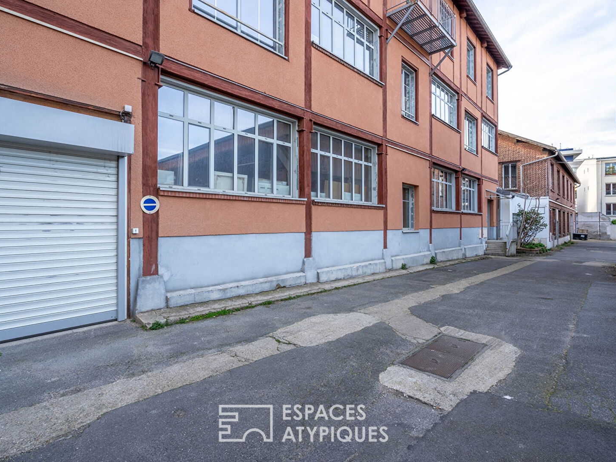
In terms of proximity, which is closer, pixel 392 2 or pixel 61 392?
pixel 61 392

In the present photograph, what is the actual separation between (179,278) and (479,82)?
20564mm

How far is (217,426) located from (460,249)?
16.3 m

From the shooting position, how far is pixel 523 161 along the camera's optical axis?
27.5 metres

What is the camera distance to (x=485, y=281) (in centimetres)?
1011

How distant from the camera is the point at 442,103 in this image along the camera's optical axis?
53.3ft

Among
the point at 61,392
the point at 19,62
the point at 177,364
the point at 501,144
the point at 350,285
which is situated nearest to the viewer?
the point at 61,392

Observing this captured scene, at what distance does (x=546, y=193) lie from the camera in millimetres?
26165

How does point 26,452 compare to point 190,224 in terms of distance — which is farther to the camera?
point 190,224

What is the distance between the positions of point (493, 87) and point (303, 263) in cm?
2025

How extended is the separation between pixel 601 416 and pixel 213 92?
752 centimetres

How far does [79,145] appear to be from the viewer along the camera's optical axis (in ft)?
16.6

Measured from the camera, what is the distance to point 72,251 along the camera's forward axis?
5244 millimetres

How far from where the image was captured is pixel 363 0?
36.1ft

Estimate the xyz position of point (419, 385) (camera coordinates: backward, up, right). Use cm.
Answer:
(-353, -158, 114)

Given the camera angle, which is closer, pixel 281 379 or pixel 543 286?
pixel 281 379

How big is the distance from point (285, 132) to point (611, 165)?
2369 inches

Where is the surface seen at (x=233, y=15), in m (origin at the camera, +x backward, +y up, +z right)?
(-7.52, 4.74, -1.64)

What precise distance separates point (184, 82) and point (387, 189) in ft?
24.9

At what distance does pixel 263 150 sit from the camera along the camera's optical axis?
325 inches

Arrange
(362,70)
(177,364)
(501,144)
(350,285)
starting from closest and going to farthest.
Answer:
1. (177,364)
2. (350,285)
3. (362,70)
4. (501,144)

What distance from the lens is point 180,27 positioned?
21.1 ft

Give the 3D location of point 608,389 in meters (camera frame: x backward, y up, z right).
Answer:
(-3.47, -1.59, 3.01)
